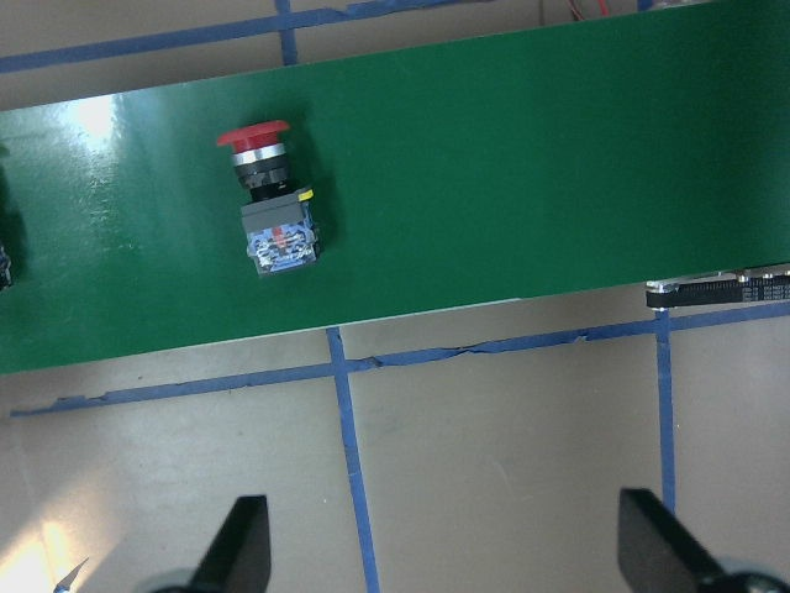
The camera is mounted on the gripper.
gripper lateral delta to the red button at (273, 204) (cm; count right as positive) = -8
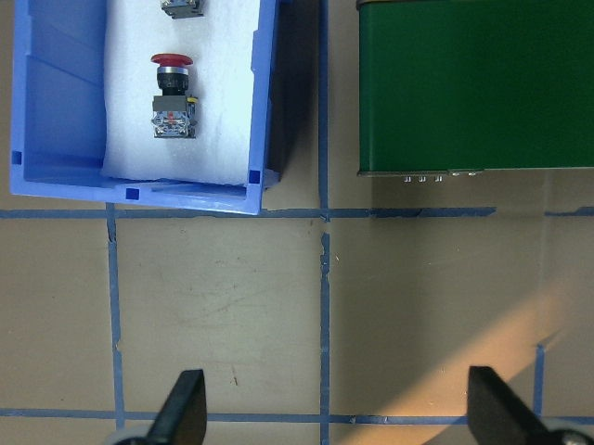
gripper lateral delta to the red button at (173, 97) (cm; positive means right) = -13
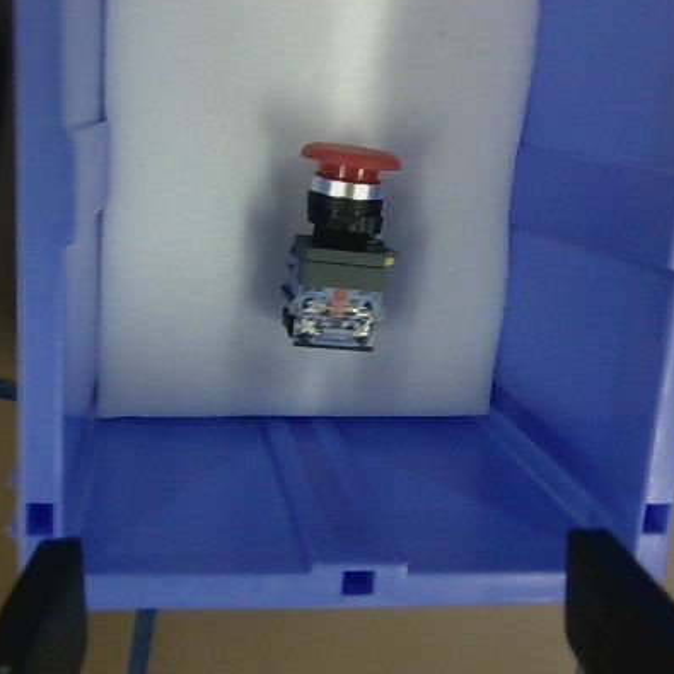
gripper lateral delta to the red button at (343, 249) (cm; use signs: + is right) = +2
